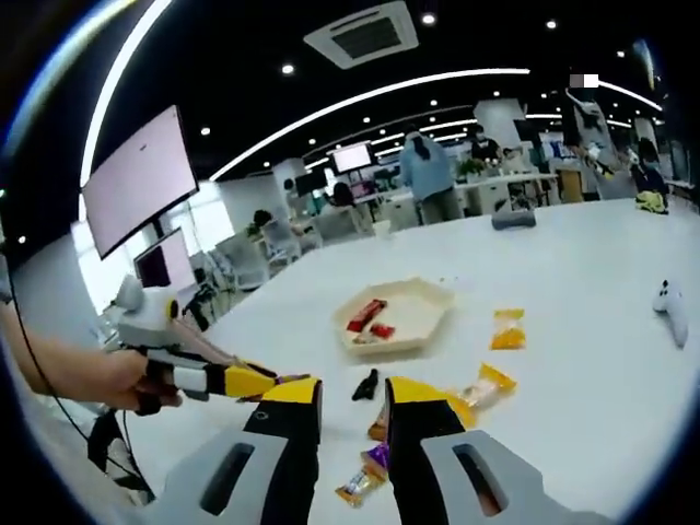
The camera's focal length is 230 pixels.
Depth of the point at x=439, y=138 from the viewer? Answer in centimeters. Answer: Somewhere near 463.8 cm.
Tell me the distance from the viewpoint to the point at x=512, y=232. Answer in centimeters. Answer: Its depth is about 61.7 cm.
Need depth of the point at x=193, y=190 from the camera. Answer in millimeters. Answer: About 568 mm from the camera.
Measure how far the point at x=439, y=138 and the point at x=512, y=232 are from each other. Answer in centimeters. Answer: It comes to 527.8 cm.
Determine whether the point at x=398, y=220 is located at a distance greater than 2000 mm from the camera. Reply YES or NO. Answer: YES
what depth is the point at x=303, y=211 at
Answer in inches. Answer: About 159.0 in from the camera.
